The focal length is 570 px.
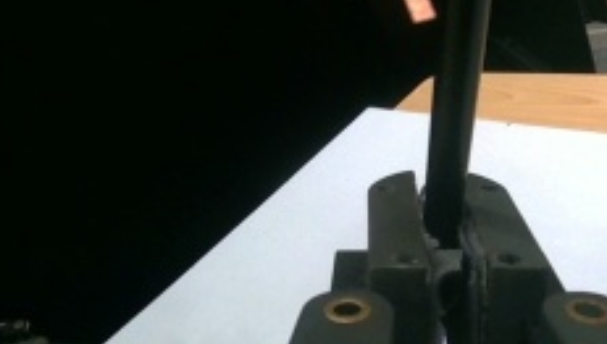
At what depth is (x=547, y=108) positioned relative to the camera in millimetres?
478

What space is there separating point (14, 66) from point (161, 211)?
32.9cm

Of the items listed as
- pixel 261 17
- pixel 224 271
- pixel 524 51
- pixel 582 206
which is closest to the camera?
pixel 582 206

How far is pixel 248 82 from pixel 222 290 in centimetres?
76.6

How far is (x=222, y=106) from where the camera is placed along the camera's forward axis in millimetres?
1164

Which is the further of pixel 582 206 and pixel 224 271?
pixel 224 271

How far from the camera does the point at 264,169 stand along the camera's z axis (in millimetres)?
1227

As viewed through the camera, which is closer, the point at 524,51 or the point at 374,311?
the point at 374,311

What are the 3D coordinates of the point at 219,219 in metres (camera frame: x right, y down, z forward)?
(-0.161, 0.095, 1.160)

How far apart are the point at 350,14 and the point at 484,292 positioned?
54.16 inches

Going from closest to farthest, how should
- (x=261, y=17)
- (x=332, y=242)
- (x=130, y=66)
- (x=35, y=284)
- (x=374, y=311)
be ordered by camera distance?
(x=374, y=311) → (x=332, y=242) → (x=35, y=284) → (x=130, y=66) → (x=261, y=17)

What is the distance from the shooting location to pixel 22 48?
0.951 m

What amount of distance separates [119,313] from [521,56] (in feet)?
3.615

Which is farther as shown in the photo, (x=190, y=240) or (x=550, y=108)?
(x=190, y=240)

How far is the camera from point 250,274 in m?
0.489

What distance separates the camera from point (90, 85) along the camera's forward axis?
101.3 centimetres

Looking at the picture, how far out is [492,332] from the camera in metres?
0.075

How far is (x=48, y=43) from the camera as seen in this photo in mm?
973

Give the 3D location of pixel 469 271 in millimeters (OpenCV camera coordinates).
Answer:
(25, 15, 82)

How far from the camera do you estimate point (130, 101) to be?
1.054m

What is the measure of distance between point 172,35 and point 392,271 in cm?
108.1

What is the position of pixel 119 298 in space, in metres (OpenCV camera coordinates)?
(-0.317, 0.223, 1.043)
